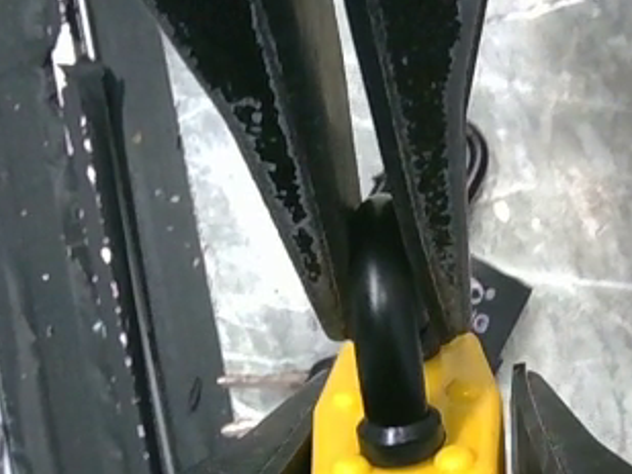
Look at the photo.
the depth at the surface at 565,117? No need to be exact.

34 cm

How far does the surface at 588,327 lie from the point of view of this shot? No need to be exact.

33 cm

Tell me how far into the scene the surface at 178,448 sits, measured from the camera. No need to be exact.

37 cm

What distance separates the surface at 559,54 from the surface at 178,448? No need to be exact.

24 cm

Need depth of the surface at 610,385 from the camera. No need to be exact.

32 cm

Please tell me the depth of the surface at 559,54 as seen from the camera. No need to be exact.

35 cm

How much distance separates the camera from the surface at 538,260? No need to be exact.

33 cm

